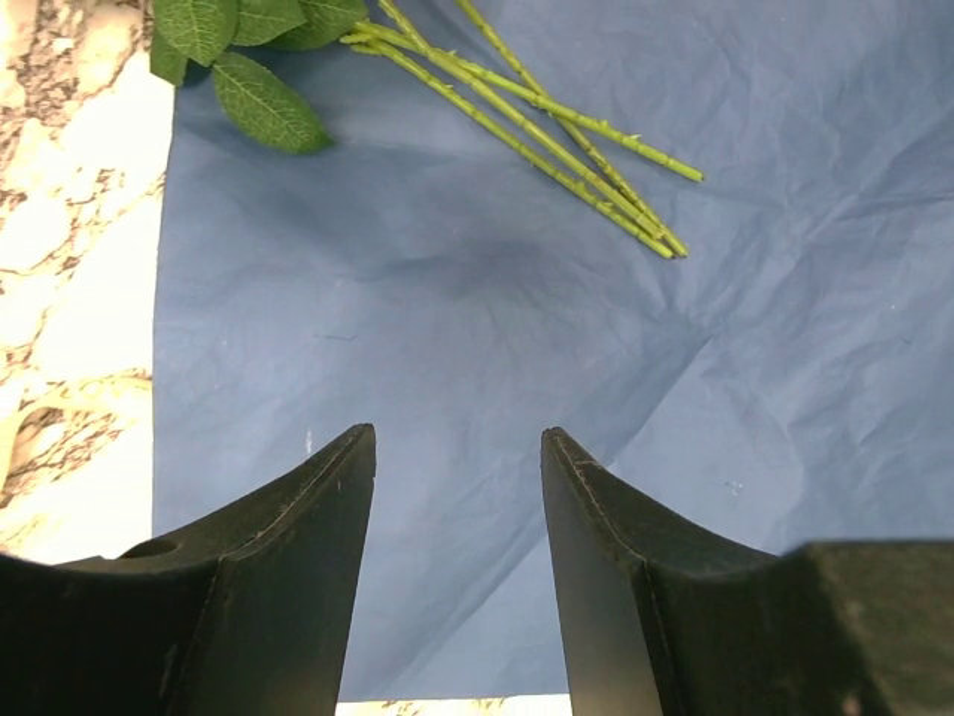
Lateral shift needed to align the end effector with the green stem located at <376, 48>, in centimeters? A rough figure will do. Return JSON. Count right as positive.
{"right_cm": -4}
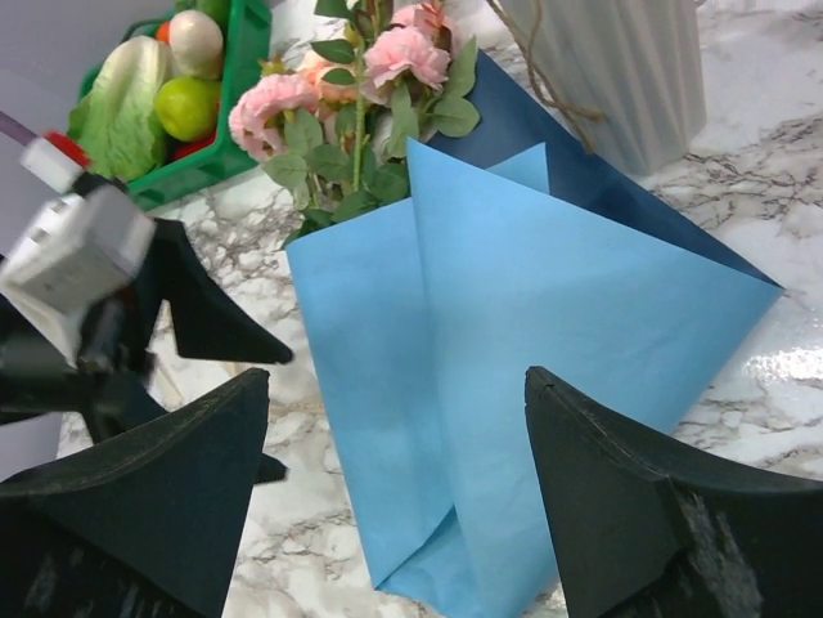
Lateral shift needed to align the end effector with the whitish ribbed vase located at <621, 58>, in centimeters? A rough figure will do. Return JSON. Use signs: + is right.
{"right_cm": 11}
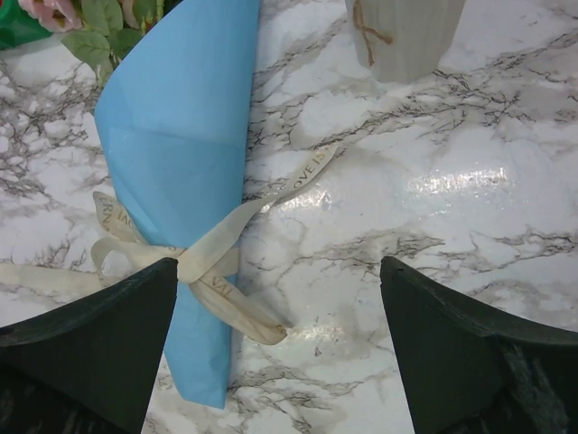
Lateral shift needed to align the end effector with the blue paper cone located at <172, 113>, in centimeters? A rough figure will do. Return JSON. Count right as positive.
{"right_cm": -9}
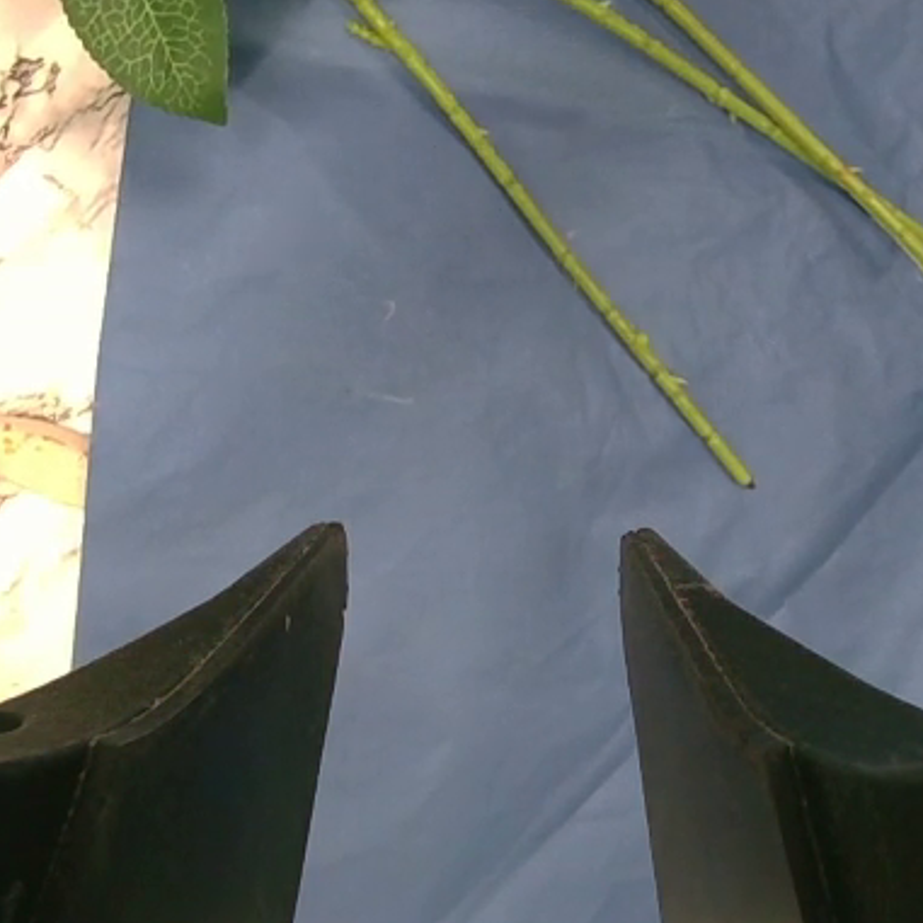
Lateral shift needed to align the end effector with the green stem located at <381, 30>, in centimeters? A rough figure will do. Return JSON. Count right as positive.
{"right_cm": -3}
